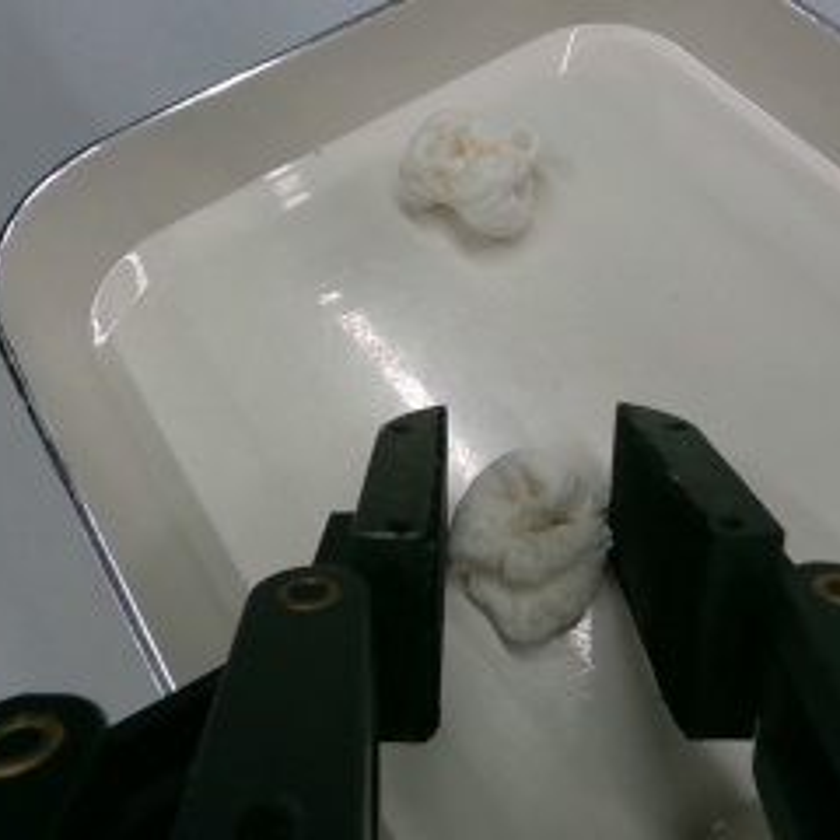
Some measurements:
Question: Depth of the white cauliflower-like morsel @ (467, 162) from the viewer?
Answer: Its depth is about 5.2 inches.

Question: Jaw opening for the white cauliflower-like morsel @ (467, 162)?
Answer: Looks like 0.9 inches.

